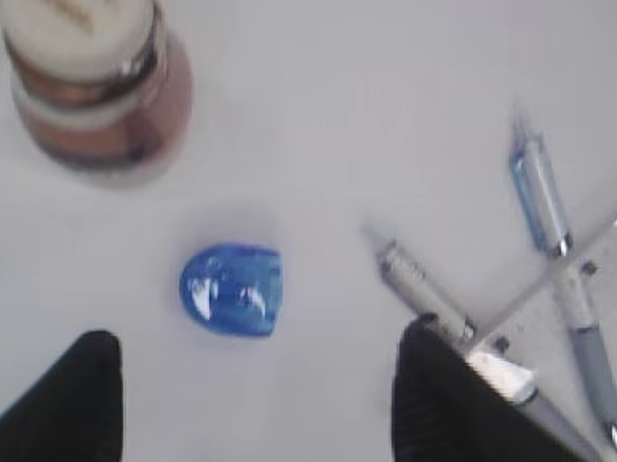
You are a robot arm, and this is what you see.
For the jaws to reach the bottle at (101, 83), they need to travel 0.036 meters to the left, 0.028 meters up and 0.077 meters forward.
